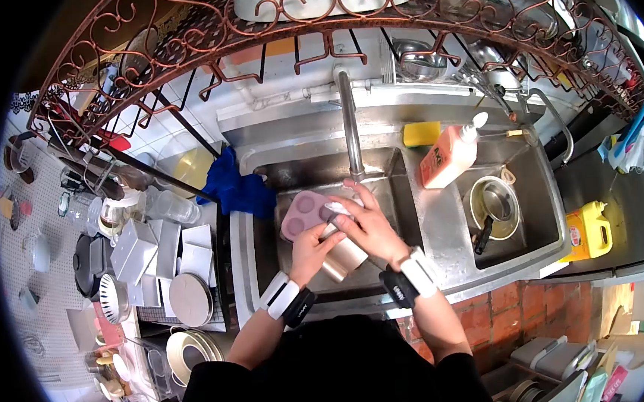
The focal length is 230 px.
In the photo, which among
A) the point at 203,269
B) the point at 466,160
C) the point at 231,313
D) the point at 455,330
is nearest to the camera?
the point at 455,330

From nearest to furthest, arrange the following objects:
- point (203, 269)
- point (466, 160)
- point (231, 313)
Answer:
point (466, 160) → point (203, 269) → point (231, 313)

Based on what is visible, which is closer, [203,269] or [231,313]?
[203,269]

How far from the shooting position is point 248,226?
618mm

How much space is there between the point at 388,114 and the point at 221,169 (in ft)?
1.739

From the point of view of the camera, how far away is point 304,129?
70.8cm

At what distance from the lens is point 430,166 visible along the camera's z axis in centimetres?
52.7

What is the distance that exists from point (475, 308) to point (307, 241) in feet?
4.323

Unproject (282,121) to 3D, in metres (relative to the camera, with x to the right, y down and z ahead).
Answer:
(-0.129, -0.254, 0.701)

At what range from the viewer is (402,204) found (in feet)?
2.561

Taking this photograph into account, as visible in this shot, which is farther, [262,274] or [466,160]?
[262,274]

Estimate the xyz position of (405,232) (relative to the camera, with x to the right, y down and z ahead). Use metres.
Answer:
(0.276, 0.105, 0.726)

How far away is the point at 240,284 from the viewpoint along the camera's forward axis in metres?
0.565

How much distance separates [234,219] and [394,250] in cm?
46.1

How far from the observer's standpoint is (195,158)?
69.5 cm

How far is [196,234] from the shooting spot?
59.4 centimetres

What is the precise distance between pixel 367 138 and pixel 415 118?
18.3 centimetres

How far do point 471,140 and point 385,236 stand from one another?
26.9cm

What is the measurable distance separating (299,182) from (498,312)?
1.354m

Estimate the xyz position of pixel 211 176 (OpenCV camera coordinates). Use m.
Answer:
(-0.330, -0.076, 0.628)

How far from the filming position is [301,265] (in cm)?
36.9

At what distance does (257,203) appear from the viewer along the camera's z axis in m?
0.646
